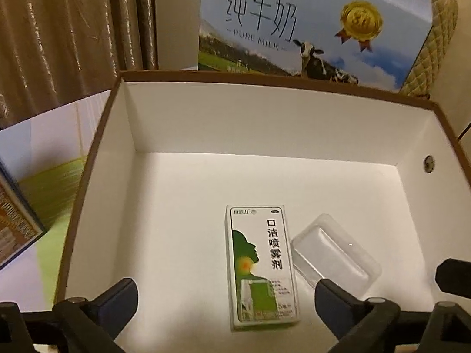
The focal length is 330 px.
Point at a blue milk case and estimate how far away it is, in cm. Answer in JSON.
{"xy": [313, 34], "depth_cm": 32.8}
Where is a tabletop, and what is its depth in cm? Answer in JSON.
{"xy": [31, 146], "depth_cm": 36.8}
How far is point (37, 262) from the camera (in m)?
0.29
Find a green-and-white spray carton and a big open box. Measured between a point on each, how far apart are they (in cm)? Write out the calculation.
Green-and-white spray carton: at (261, 265), depth ≈ 27.8 cm
Big open box: at (95, 172), depth ≈ 23.0 cm
Offset across the image ≈ 15.1 cm
Depth offset = 27.8 − 23.0 = 4.8 cm
Straight-line distance = √(offset across the image² + depth offset²) = √(15.1² + 4.8²) = 15.8 cm
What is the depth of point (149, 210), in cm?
33.5
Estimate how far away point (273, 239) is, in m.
0.29
